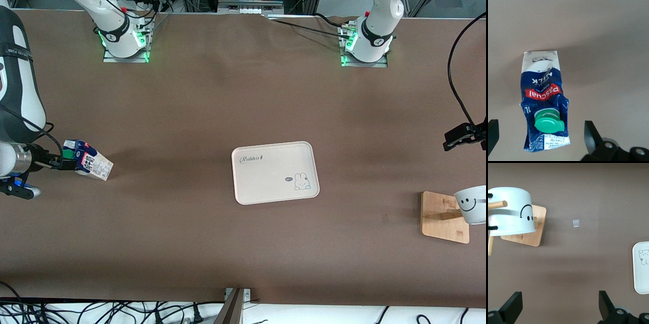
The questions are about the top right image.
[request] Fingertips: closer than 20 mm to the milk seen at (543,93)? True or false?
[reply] False
